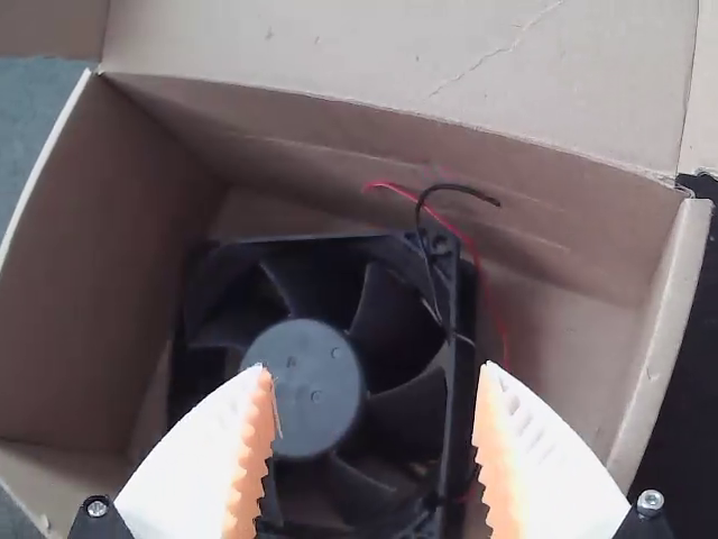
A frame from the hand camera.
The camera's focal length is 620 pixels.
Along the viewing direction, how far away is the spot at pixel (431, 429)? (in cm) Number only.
17.1
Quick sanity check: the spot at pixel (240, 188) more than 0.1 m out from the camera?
yes
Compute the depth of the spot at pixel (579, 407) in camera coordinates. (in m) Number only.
0.186
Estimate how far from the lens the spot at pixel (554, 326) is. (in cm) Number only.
19.8
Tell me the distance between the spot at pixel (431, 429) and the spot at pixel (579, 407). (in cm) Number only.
5.3
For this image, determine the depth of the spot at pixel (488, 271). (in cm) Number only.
21.2
